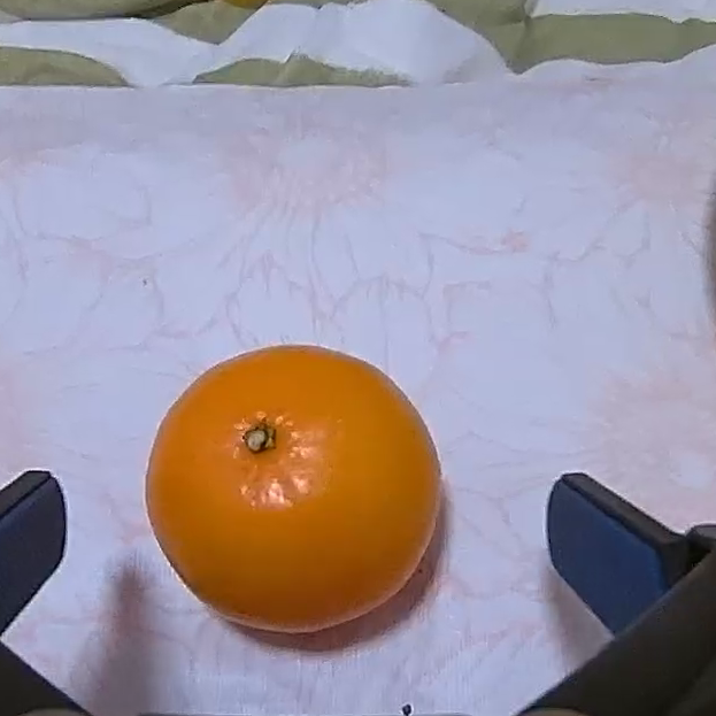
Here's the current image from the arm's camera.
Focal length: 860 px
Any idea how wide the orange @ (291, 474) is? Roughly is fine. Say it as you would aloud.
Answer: Two inches
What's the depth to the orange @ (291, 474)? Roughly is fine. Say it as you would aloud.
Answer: Six inches
